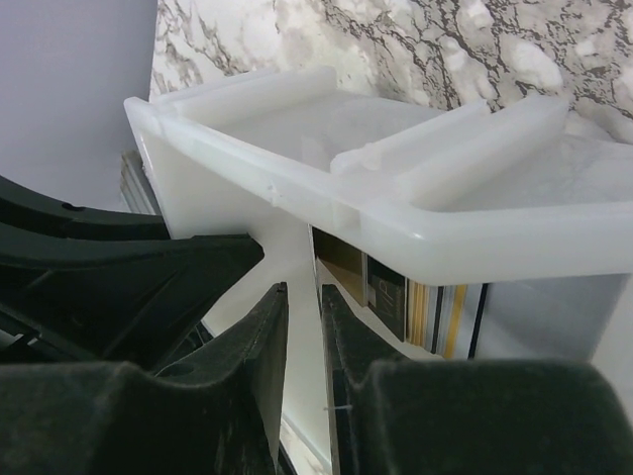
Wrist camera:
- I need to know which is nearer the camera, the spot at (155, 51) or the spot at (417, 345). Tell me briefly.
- the spot at (417, 345)
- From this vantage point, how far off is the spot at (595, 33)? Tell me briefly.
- 4.6 inches from the camera.
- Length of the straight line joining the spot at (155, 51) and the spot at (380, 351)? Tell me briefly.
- About 15.5 inches, straight-line.
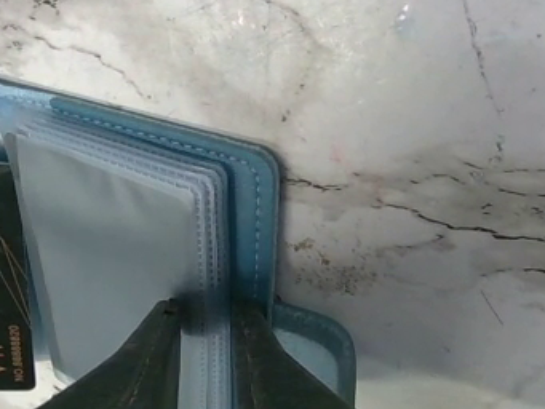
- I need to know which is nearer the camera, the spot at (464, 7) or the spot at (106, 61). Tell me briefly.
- the spot at (464, 7)
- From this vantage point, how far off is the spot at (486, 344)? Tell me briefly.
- 5.0 inches from the camera.
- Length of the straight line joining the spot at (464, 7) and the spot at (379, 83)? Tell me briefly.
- About 0.7 inches, straight-line.
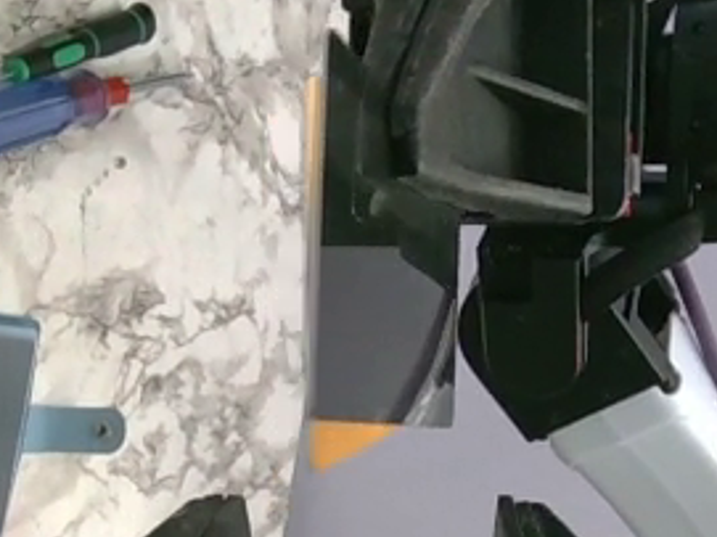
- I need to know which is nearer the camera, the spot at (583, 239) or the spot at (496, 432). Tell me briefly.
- the spot at (583, 239)
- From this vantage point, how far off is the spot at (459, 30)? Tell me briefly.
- 7.5 inches from the camera.
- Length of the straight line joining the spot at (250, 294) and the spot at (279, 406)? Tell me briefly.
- About 5.1 inches, straight-line.
